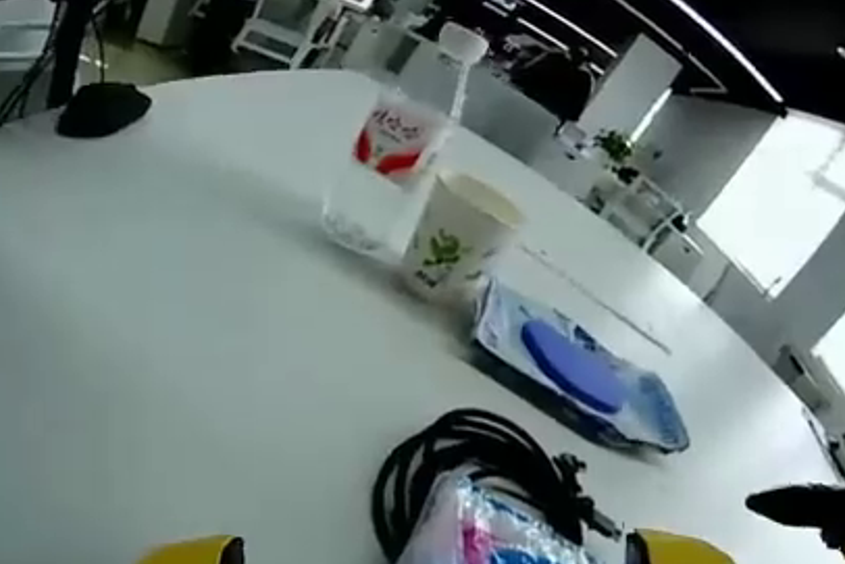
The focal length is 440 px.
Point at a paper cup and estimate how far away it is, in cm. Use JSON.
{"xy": [471, 221], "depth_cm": 26.8}
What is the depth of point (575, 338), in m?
0.39
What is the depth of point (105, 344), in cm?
15.6
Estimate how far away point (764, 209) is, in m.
2.94
